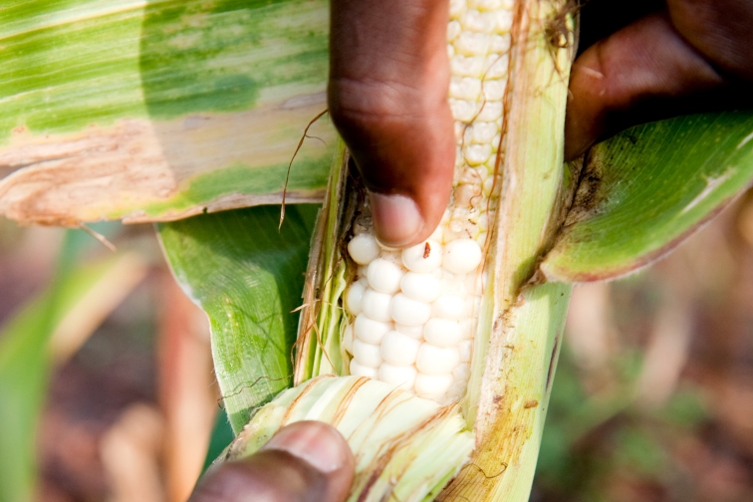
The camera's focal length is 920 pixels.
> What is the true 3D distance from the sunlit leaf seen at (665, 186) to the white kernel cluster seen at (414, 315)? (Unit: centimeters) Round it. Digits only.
6
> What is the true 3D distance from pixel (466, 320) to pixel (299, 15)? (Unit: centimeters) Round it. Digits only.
8
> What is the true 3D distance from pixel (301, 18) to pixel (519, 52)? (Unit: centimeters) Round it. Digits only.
5
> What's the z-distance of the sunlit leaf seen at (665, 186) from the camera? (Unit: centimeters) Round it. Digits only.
19
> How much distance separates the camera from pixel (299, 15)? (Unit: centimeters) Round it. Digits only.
22
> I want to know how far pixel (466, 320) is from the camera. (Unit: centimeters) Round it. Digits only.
20
